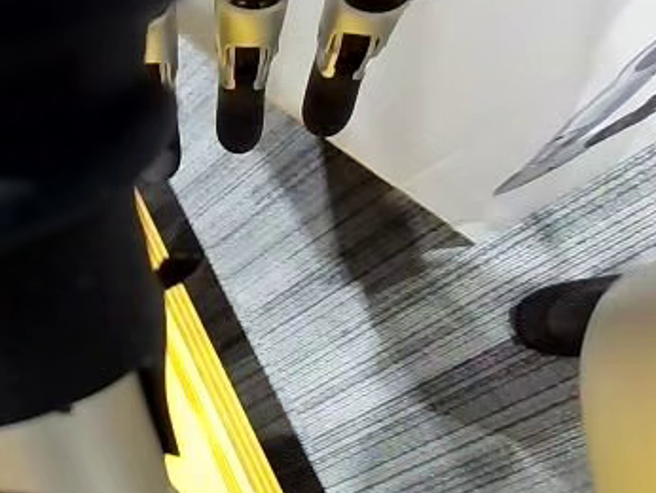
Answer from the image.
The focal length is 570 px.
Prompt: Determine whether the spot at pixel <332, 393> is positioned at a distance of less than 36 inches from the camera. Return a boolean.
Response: true

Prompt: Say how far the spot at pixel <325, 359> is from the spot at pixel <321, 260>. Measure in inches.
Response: 4.2 inches

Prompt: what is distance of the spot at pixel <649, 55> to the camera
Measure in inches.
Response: 11.7 inches

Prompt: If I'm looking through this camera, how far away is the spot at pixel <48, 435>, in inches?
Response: 2.6 inches

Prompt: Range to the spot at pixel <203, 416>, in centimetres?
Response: 46.8 centimetres

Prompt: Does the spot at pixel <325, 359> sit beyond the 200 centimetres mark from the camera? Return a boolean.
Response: false

